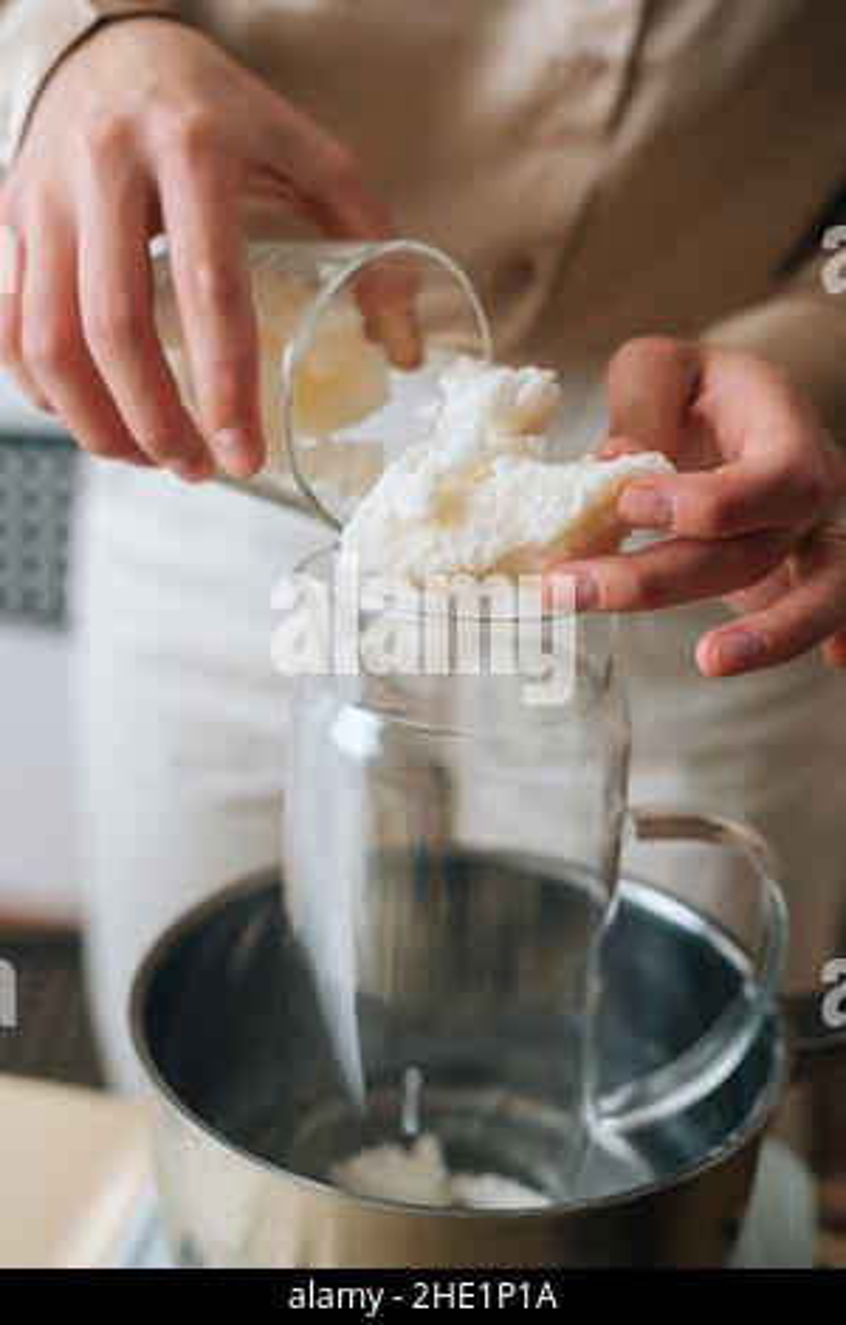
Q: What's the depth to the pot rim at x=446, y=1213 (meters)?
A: I'd say 0.576 meters.
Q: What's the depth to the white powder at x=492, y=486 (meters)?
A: I'd say 0.608 meters.
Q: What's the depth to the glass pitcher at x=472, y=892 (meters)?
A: I'd say 0.717 meters.
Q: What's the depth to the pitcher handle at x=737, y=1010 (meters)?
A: I'd say 0.682 meters.
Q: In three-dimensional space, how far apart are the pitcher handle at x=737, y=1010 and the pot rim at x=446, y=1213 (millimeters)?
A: It's about 137 millimeters.
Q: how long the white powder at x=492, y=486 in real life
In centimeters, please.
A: Approximately 8.0 centimeters.
